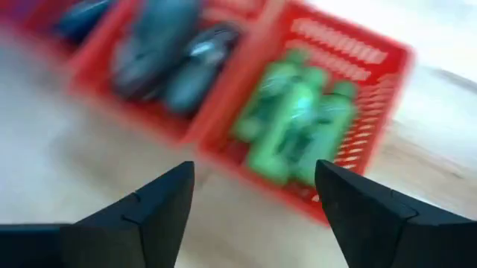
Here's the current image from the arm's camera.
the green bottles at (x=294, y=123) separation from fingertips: 4 inches.
